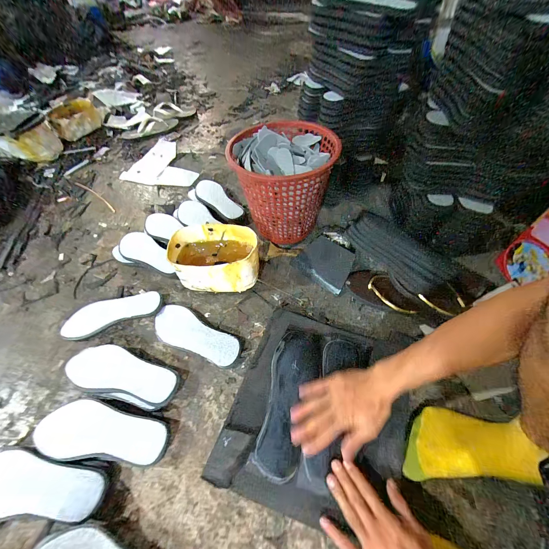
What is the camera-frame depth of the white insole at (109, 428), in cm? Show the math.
Opposite edges: (34, 428), (168, 437)
Actual size across the line of sight ≈ 24.8 cm
Size in pixels = √((168 − 34)² + (437 − 428)²) = 134 px
Focal length ≈ 240 px
Distance = focal length × actual size ÷ size in pixels = 240 × 24.8 ÷ 134 = 44.4 cm
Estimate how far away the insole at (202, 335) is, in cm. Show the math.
Opposite edges: (155, 316), (240, 353)
Actual size across the line of sight ≈ 21.2 cm
Size in pixels = √((240 − 155)² + (353 − 316)²) = 93 px
Distance = focal length × actual size ÷ size in pixels = 240 × 21.2 ÷ 93 = 54.7 cm
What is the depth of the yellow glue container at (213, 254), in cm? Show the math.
Opposite edges: (166, 258), (259, 258)
Actual size across the line of sight ≈ 22.9 cm
Size in pixels = 259 − 166 = 93 px
Distance = focal length × actual size ÷ size in pixels = 240 × 22.9 ÷ 93 = 59.1 cm
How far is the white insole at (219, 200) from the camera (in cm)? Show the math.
Opposite edges: (197, 183), (242, 217)
Actual size across the line of sight ≈ 18.3 cm
Size in pixels = √((242 − 197)² + (217 − 183)²) = 56 px
Distance = focal length × actual size ÷ size in pixels = 240 × 18.3 ÷ 56 = 78.4 cm
